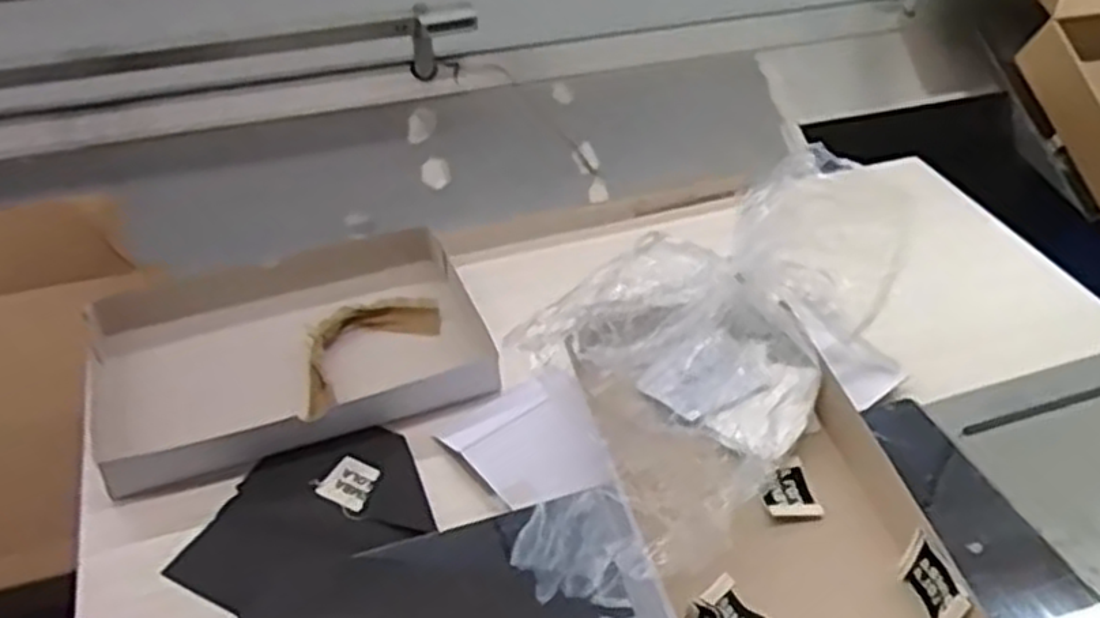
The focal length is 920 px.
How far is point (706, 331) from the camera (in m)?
0.556
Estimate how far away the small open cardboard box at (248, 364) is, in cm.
70.4
